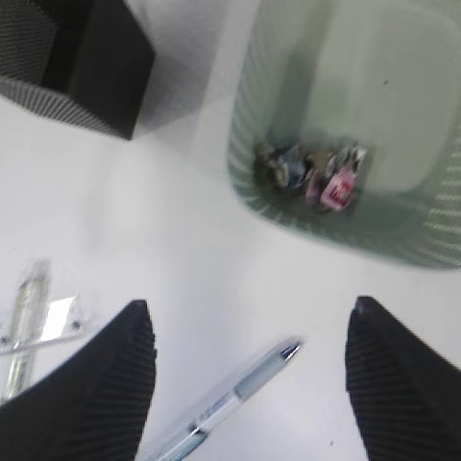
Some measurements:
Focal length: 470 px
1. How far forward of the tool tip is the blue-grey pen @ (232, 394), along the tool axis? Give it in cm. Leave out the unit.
13.7
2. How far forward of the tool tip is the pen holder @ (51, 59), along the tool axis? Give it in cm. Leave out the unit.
25.7
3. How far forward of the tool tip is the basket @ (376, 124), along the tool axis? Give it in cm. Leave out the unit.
22.4
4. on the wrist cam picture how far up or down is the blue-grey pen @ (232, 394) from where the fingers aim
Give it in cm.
16.7 down
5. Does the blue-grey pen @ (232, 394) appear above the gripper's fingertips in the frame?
no
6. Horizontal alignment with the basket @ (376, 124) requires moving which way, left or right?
right
